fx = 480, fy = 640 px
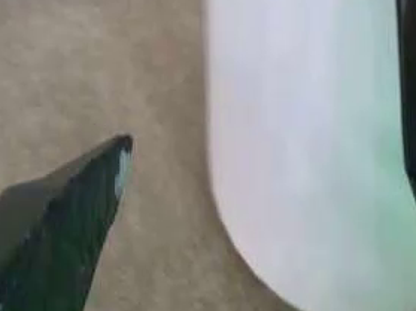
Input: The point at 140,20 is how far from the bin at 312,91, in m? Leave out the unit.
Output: 0.297
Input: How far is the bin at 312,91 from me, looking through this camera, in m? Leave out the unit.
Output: 0.198
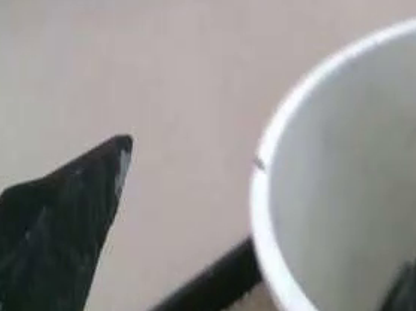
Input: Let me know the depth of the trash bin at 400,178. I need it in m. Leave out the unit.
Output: 0.347
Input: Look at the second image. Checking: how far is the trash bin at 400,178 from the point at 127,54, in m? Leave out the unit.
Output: 0.251
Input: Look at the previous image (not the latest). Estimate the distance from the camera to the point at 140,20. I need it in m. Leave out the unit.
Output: 0.466
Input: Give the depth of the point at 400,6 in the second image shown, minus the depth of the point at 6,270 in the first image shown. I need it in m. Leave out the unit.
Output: 0.489
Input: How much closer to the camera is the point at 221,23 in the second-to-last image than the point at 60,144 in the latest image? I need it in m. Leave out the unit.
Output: 0.216
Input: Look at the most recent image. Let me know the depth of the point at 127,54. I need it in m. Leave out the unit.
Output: 0.447
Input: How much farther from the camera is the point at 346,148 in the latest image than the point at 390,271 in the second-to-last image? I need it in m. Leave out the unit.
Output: 0.068
